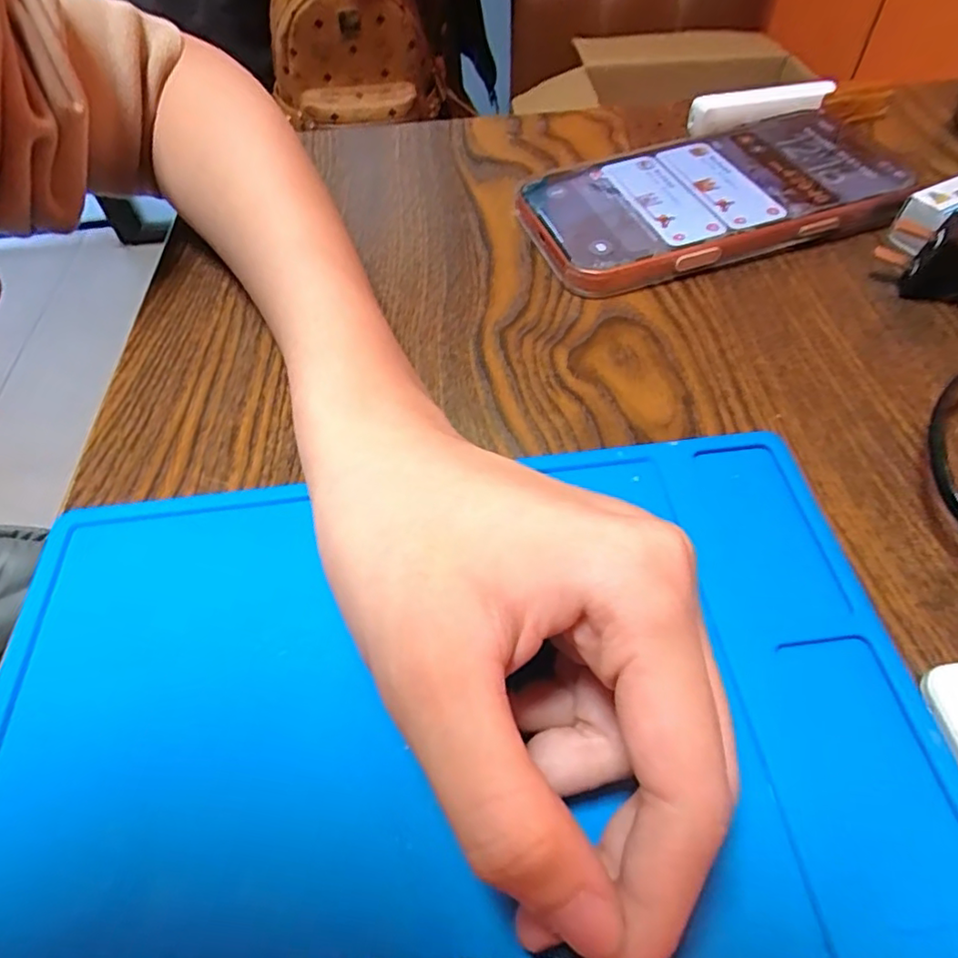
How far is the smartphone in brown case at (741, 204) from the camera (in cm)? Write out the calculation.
Opposite edges: (535, 245), (886, 156)
Real size ~ 16.1 cm
Apparent size = sqrt((886 - 535)**2 + (245 - 156)**2) = 362 px
Focal length ~ 610 px
Depth = focal length * real size / apparent size = 610 * 16.1 / 362 = 27.1 cm
